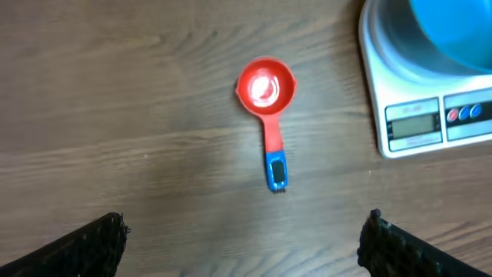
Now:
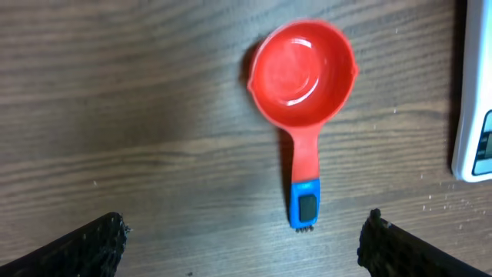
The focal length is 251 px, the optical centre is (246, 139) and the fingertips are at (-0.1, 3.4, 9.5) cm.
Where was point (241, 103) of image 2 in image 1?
[235, 107]
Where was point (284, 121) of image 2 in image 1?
[258, 112]
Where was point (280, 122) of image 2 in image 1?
[256, 112]
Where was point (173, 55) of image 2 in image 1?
[197, 80]
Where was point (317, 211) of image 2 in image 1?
[286, 175]
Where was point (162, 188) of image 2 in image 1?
[186, 160]
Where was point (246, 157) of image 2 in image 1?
[238, 140]
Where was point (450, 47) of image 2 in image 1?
[360, 73]
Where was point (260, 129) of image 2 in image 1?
[246, 122]
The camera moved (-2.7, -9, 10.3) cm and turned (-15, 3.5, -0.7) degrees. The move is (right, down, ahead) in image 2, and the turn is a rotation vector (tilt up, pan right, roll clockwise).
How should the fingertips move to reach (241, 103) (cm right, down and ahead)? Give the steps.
Same point in image 1: (235, 107)
Lens distortion: small
Without the rotation = (235, 107) rotated by (15, -3.5, 0.7) degrees = (219, 36)
Parallax in y = 36 - 103 = -67 px
Pixels from centre = 36 - 139 = -103 px
Depth = (focal length * move down - pixels from centre * move ahead) / parallax = (251 * (-9) - (-103) * 10.3) / (-67) = (-2259 - (-1060.9)) / (-67) = -1198.1 / (-67) = 17.9 cm
Right of the camera = (x - centre x) * depth / focal length = (241 - 246) * 17.9 / 251 = -0.4 cm
Down from the camera = (y - centre y) * depth / focal length = (103 - 139) * 17.9 / 251 = -2.6 cm
Offset = (right, down, depth) - fingertips = (-0.4, -2.6, 17.9) - (-0.1, 3.4, 9.5) = (-0.3, -6.0, 8.4) cm
Between the fingers? no
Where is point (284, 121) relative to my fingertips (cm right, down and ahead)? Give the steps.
Same point in image 1: (258, 112)
Lens distortion: small
Without the rotation = (258, 112) rotated by (15, -3.5, 0.7) degrees = (244, 42)
Parallax in y = 42 - 121 = -79 px
Pixels from centre = 42 - 139 = -97 px
Depth = (focal length * move down - pixels from centre * move ahead) / parallax = (251 * (-9) - (-97) * 10.3) / (-79) = (-2259 - (-999.1)) / (-79) = -1259.9 / (-79) = 15.9 cm
Right of the camera = (x - centre x) * depth / focal length = (284 - 246) * 15.9 / 251 = 2.4 cm
Down from the camera = (y - centre y) * depth / focal length = (121 - 139) * 15.9 / 251 = -1.1 cm
Offset = (right, down, depth) - fingertips = (2.4, -1.1, 15.9) - (-0.1, 3.4, 9.5) = (2.5, -4.5, 6.4) cm
Between the fingers? no
